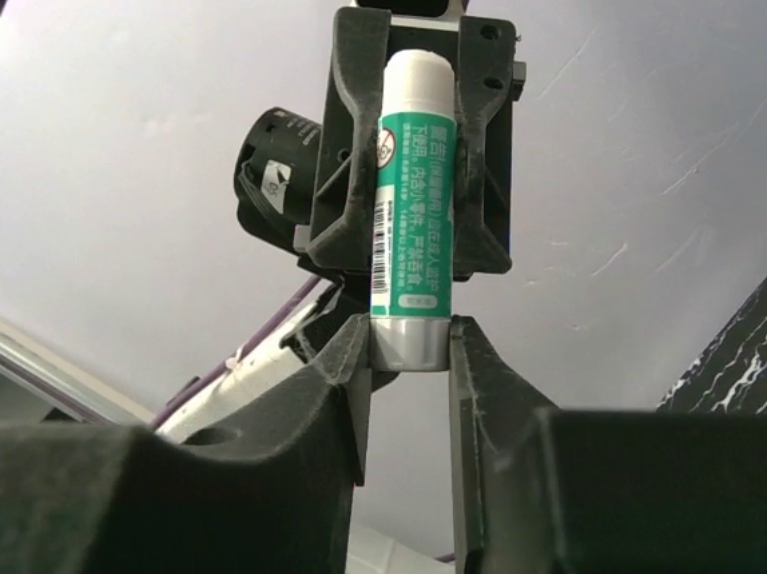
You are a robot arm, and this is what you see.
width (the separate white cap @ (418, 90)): 1.7 cm
